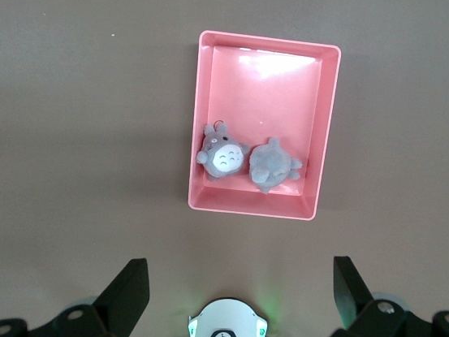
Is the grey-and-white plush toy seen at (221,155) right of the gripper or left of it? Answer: left
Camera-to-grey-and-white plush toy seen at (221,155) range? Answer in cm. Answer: around 59.6cm
